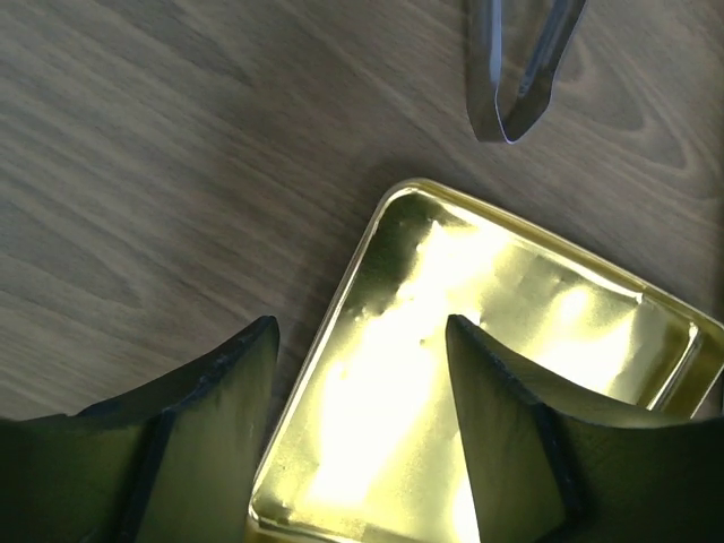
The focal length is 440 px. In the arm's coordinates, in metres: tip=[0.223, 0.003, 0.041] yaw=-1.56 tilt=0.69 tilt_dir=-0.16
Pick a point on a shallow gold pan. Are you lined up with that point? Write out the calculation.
Shallow gold pan: at (668, 328)
Where the gripper would land if it went straight down: (350, 303)
Gap right in the picture ≈ 0.147 m
Gap up in the picture ≈ -0.019 m
Picture right, in the arm's axes = (cos(yaw), sin(yaw)) = (cos(-1.56), sin(-1.56)) = (0.011, -1.000)
Picture up, in the arm's axes = (-sin(yaw), cos(yaw)) = (1.000, 0.011)
Move = gap right × picture right + gap up × picture up = 0.147 × (0.011, -1.000) + (-0.019) × (1.000, 0.011) = (-0.017, -0.147) m
New position = tip + move = (0.223, 0.003) + (-0.017, -0.147) = (0.206, -0.144) m
Distance to move = √((-0.017)² + (-0.147)²) = 0.148 m
Lined up (within 0.02 m)? 0.148 ≥ 0.02, so no
